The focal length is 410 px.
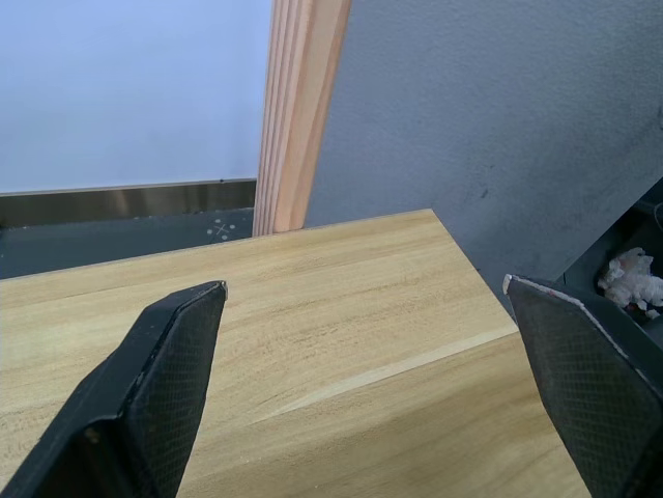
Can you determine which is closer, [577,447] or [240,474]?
[577,447]

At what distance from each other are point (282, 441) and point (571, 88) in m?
0.60

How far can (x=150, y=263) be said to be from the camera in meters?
0.21

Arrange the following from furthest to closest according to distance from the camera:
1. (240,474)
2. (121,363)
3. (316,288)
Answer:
(316,288), (240,474), (121,363)

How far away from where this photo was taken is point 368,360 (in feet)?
0.62

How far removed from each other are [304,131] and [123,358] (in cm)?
19.0

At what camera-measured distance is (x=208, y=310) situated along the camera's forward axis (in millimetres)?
91

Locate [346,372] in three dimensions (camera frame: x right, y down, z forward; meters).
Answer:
(0.007, 0.057, 0.183)

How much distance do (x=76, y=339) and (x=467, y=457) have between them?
0.568ft

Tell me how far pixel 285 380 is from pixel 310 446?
29 millimetres

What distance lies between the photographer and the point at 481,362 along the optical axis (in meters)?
0.19

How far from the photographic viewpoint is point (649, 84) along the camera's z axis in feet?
1.94

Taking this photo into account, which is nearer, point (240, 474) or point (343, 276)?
point (240, 474)

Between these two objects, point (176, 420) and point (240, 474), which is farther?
point (240, 474)

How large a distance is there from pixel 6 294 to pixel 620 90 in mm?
738

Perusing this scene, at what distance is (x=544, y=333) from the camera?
3.46 inches

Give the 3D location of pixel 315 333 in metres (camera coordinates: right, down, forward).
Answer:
(-0.008, 0.041, 0.194)

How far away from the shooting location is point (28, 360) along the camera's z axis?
6.50 inches

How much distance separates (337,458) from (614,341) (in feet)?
0.40

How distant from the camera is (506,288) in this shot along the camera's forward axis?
4.30 inches

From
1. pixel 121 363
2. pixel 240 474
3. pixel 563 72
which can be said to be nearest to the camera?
pixel 121 363

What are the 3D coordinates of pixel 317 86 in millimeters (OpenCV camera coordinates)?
(-8, -90, 227)

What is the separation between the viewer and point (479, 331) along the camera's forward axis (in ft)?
0.68
